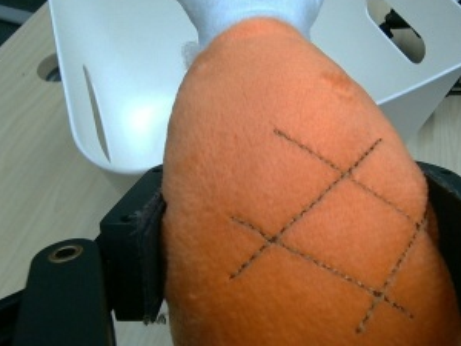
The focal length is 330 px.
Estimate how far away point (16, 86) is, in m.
0.364
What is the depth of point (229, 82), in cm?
7.8
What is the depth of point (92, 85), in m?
0.246
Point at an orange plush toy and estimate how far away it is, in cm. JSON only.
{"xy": [306, 265], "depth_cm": 6.4}
